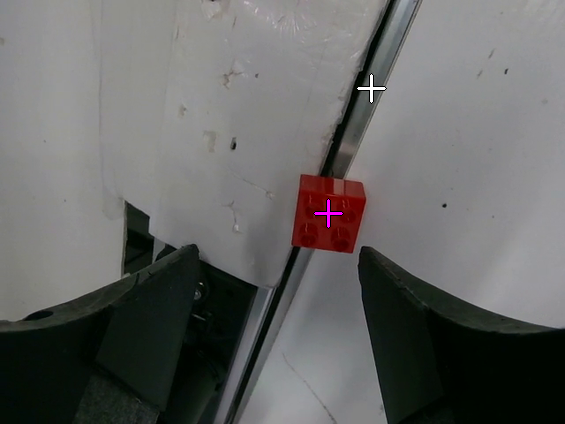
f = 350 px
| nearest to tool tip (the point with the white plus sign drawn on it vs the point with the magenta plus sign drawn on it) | point with the magenta plus sign drawn on it |
